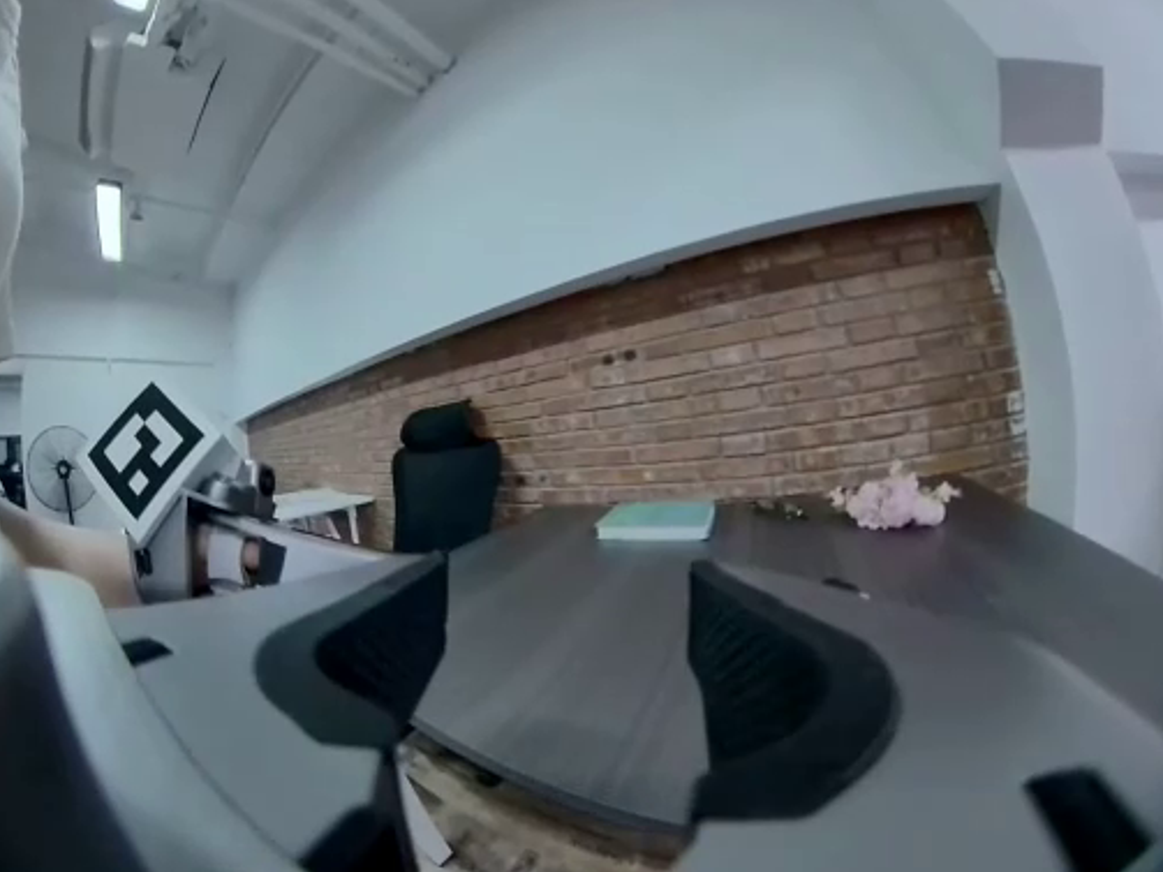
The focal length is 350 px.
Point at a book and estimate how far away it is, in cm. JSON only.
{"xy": [655, 519], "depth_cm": 74.9}
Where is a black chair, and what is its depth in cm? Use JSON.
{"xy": [447, 466], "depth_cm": 117.3}
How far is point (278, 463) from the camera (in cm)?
244.8
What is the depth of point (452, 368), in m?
1.37
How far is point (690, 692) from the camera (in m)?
0.27
